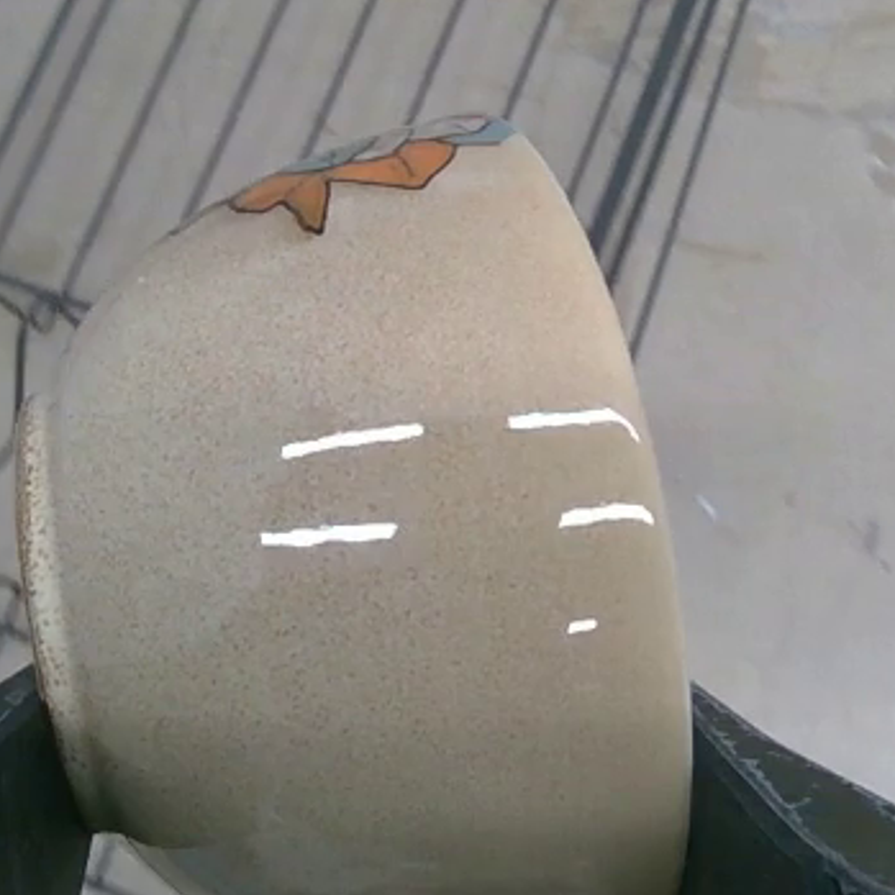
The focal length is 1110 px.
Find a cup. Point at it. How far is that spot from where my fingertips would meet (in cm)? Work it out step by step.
Where the fingertips would meet: at (363, 673), depth: about 14.8 cm
Cup: at (347, 573), depth: about 9.8 cm
Ahead = object depth - fingertip depth = 9.8 - 14.8 = -5.0 cm
Right of the fingertips: about 0.1 cm
Down from the fingertips: about -1.7 cm
Total distance = sqrt(ahead^2 + right^2 + down^2) = sqrt((-5.0)^2 + 0.1^2 + (-1.7)^2) = 5.3 cm
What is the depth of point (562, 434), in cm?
9.7
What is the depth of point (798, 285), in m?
0.379
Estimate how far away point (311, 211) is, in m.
0.110
